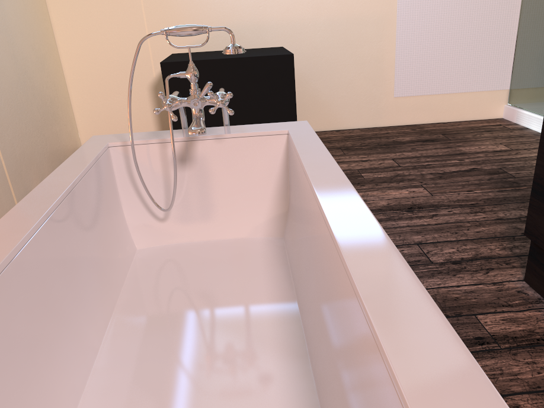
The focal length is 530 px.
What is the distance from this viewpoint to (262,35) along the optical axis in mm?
4534

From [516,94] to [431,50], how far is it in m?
0.86

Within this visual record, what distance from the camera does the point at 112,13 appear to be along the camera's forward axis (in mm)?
4391

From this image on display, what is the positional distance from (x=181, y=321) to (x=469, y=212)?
6.27 feet

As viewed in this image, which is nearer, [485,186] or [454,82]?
[485,186]

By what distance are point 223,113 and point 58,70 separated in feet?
9.77

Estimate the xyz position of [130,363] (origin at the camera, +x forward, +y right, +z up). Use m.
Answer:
(1.25, -0.34, -0.38)

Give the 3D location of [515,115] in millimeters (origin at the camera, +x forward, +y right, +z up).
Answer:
(4696, 2171, 790)

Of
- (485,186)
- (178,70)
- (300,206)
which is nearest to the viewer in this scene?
(300,206)

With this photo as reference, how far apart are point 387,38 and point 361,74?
0.37m

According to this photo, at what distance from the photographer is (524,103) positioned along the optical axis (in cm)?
460

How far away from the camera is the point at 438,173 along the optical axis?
3.46 m

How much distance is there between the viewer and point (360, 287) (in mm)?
784

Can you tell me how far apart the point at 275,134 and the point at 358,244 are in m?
1.00

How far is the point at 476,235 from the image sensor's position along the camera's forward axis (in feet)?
8.21

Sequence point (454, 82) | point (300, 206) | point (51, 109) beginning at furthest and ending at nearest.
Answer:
point (454, 82) → point (51, 109) → point (300, 206)

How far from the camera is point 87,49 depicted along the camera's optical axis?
4.47 meters

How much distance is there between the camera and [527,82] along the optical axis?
4534 millimetres

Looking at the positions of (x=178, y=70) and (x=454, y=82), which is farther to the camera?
(x=454, y=82)

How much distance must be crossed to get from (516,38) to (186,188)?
157 inches

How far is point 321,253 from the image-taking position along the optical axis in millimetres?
1165

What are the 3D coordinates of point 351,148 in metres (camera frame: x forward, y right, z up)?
(4.19, 0.63, 0.44)

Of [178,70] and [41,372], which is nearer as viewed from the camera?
[41,372]
